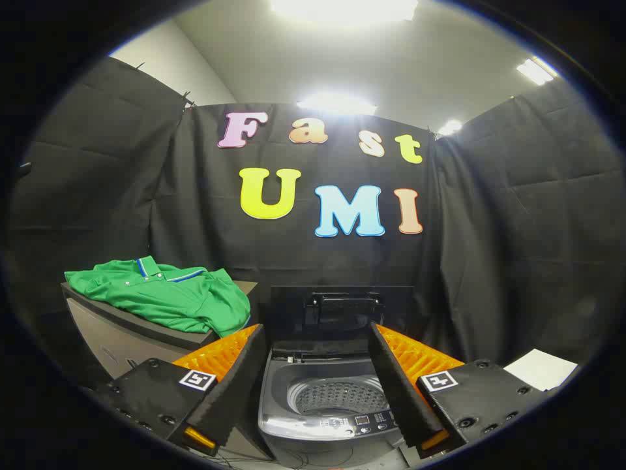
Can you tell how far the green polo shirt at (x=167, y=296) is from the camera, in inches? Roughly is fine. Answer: 11 in
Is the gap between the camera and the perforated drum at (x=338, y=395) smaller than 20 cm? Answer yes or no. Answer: No
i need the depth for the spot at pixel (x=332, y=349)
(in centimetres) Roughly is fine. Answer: 48 cm
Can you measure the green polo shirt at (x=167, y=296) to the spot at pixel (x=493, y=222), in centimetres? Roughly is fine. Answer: 130 cm
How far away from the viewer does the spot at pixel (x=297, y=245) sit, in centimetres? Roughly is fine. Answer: 105 cm
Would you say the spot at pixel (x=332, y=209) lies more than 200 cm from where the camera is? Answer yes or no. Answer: No
